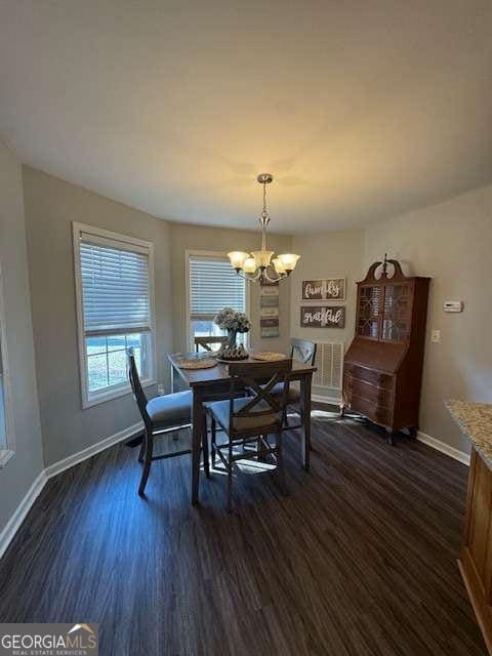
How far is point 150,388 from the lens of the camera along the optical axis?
331 centimetres

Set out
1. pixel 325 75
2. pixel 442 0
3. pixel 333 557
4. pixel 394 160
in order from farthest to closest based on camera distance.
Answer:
pixel 394 160
pixel 333 557
pixel 325 75
pixel 442 0

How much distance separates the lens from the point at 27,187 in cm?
209

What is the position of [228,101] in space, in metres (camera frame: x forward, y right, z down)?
(1.39, -0.09, -1.16)

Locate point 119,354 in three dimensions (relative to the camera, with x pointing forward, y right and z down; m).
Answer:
(2.99, -1.40, 0.29)

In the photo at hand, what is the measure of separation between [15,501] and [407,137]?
3460 mm

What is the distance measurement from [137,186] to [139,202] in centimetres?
41

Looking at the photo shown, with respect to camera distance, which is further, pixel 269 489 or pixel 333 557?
pixel 269 489

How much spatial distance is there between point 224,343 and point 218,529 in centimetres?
158

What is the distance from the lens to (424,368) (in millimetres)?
2912

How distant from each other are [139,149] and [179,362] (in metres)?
1.68

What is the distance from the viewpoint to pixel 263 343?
4125mm

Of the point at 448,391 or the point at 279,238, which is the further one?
the point at 279,238

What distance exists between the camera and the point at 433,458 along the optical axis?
102 inches

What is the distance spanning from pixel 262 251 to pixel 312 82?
112 centimetres

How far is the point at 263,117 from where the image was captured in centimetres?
150

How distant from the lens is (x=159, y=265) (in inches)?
132

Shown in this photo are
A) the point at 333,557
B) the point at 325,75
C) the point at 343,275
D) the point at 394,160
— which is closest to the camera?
the point at 325,75

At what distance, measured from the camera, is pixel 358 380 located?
320 cm

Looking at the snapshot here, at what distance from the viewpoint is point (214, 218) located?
334 centimetres

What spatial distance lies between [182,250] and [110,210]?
40.1 inches

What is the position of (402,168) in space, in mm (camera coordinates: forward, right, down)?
(2059, 1190, -1213)

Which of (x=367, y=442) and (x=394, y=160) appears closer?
(x=394, y=160)
